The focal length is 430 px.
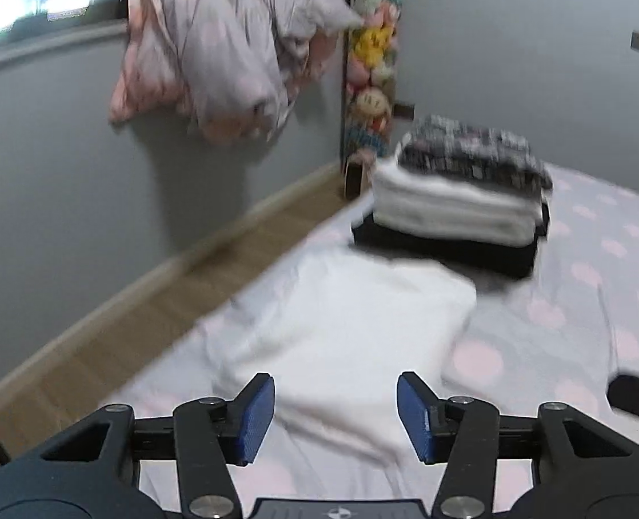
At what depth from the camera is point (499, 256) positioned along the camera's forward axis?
630 millimetres

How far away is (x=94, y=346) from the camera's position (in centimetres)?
121.1

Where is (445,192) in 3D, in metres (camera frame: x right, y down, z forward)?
(0.178, -0.097, 0.587)

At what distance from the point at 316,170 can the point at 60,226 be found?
132.8cm

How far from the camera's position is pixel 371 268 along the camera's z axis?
683mm

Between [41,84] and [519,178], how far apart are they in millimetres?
1105

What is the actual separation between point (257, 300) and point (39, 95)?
2.744ft

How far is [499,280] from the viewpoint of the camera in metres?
0.672

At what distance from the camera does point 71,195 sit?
106.0cm

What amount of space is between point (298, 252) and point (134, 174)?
0.749 meters

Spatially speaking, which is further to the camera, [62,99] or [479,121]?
[479,121]

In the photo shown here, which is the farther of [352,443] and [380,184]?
[380,184]

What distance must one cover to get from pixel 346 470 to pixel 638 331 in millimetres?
535

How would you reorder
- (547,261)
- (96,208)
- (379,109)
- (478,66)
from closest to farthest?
(547,261) → (96,208) → (478,66) → (379,109)

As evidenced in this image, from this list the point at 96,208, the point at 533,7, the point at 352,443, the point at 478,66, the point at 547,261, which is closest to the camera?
the point at 352,443

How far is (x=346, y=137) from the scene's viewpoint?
7.040 ft

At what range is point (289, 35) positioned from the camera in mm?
1353

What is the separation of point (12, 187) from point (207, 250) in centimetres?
82.8

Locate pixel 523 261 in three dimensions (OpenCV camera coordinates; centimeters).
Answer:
(32.1, 0.0, 62.3)

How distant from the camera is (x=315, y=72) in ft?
5.252

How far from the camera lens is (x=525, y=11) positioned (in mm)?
1554

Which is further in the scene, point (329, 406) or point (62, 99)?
point (62, 99)

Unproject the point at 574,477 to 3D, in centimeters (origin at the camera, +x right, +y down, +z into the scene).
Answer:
(4.5, 3.8, 5.8)
